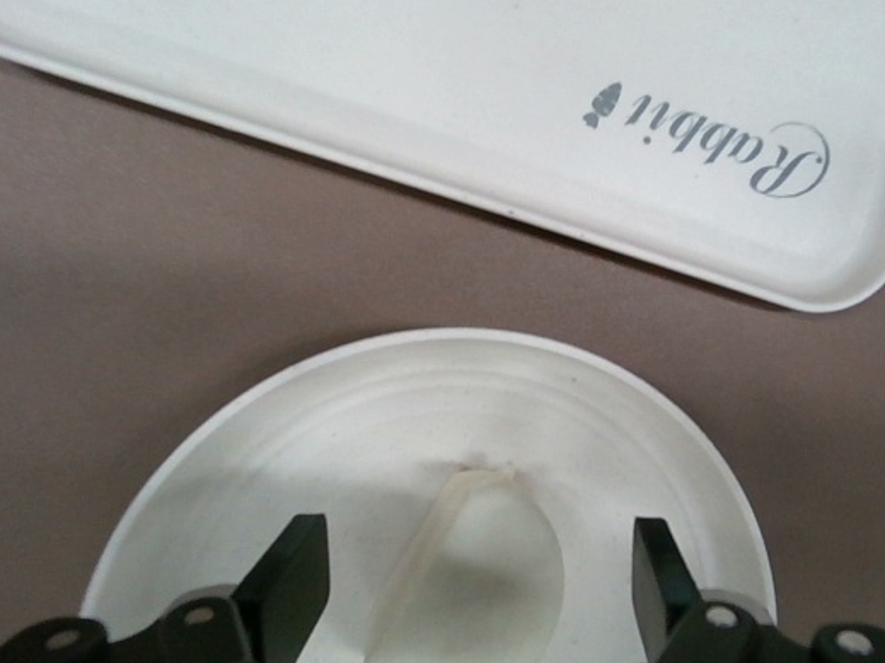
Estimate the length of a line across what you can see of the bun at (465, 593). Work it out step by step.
Actual size ≈ 4.2 cm
Edge pixels: (402, 557), (547, 640)
Apparent size = √((547 - 402)² + (640 - 557)²) = 167 px
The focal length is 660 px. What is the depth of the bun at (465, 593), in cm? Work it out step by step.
Distance = focal length × actual size / apparent size = 660 × 4.2 / 167 = 16.6 cm
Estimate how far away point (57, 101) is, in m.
0.179
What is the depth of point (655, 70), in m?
0.209
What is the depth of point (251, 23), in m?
0.185
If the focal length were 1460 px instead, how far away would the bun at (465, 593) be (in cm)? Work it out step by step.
Distance = focal length × actual size / apparent size = 1460 × 4.2 / 167 = 36.7 cm
